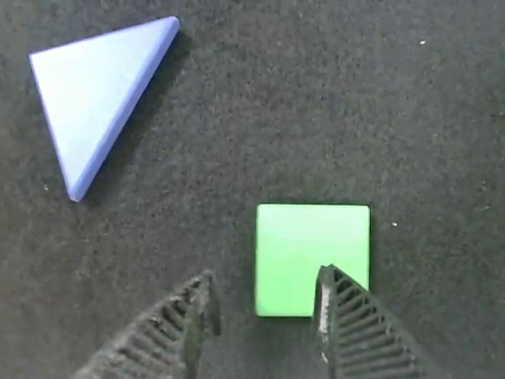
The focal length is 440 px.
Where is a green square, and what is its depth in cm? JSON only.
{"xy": [312, 254], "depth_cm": 14.0}
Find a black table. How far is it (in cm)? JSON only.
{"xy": [454, 96], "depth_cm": 15.0}
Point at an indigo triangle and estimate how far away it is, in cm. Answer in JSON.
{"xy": [94, 89], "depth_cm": 14.1}
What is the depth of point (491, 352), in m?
0.146
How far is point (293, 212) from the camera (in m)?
0.141
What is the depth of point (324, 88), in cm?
15.0
